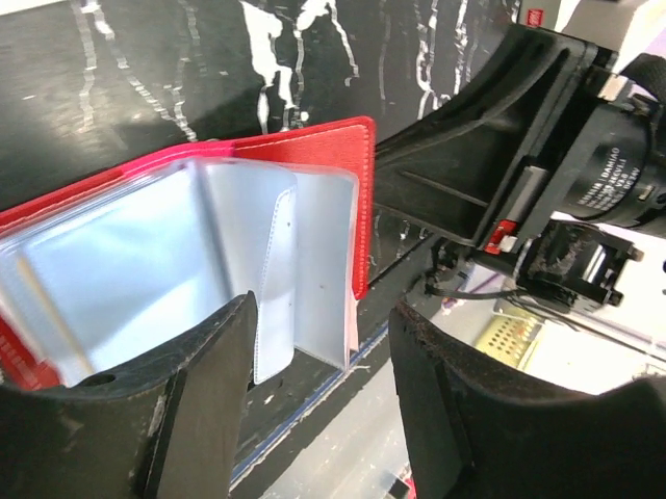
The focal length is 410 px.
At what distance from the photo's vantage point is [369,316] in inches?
13.77

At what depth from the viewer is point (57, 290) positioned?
0.130 metres

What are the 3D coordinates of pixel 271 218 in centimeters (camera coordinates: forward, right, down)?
(14.4, -1.9, -1.2)

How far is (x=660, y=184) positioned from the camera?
0.192m

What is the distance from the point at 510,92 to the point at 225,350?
15.9 centimetres

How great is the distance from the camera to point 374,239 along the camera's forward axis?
0.300 metres

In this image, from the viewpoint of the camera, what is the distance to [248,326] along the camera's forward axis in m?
0.132

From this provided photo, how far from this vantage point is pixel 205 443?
0.287 ft

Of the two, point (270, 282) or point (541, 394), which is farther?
point (270, 282)

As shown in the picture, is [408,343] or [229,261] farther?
[229,261]

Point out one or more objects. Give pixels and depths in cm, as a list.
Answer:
- open card holder (312, 156): 16.9 cm

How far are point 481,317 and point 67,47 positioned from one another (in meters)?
0.715

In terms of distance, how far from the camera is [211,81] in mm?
153

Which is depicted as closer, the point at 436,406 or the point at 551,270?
the point at 436,406

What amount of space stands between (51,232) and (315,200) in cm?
8.5

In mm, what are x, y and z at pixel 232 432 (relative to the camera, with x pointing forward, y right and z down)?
(113, -26, 50)

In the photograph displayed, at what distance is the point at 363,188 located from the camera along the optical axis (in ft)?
0.618

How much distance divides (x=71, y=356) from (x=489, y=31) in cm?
35.2
